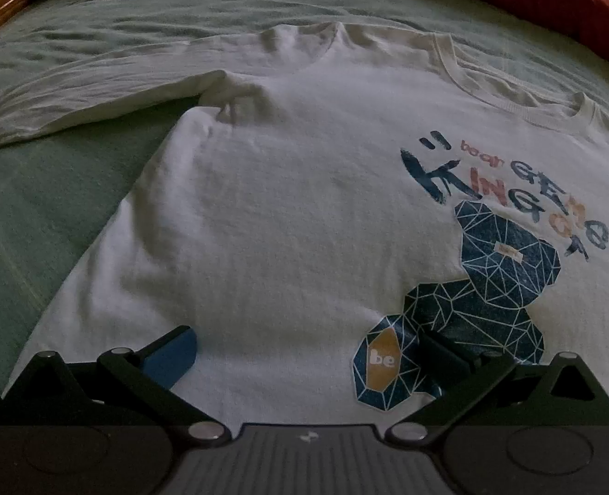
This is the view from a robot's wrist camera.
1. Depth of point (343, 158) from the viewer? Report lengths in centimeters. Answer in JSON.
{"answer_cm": 19.7}
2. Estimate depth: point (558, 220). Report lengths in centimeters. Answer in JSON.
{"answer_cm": 17.1}
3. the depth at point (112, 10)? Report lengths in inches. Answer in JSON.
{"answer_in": 15.6}
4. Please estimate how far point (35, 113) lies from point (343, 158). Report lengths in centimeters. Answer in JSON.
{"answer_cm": 30.8}
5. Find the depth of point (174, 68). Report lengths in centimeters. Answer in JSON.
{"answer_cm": 26.5}
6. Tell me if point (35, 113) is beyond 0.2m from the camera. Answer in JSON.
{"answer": true}
